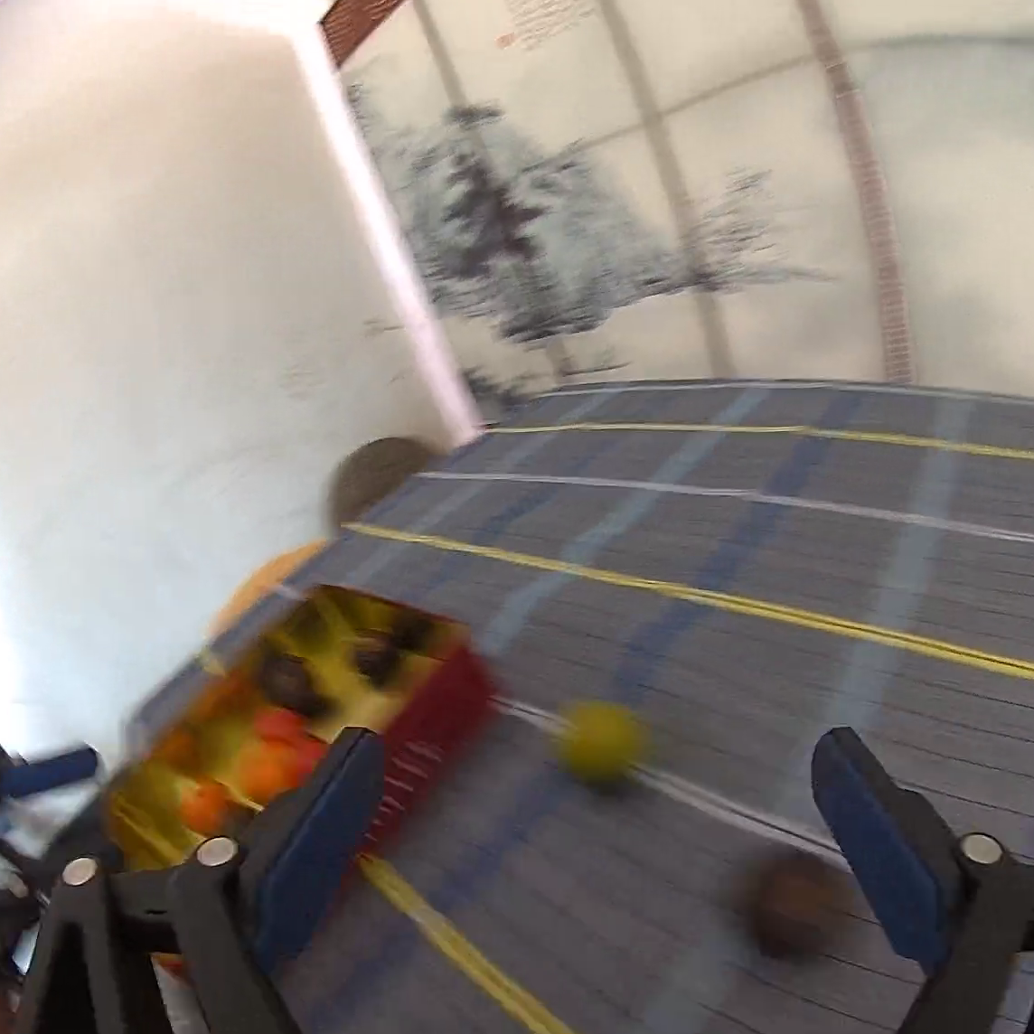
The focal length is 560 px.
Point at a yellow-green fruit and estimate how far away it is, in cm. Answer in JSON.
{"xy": [603, 739], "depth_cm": 21.0}
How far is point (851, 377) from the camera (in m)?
0.83
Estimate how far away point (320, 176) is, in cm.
125.9
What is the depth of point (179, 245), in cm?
102.0
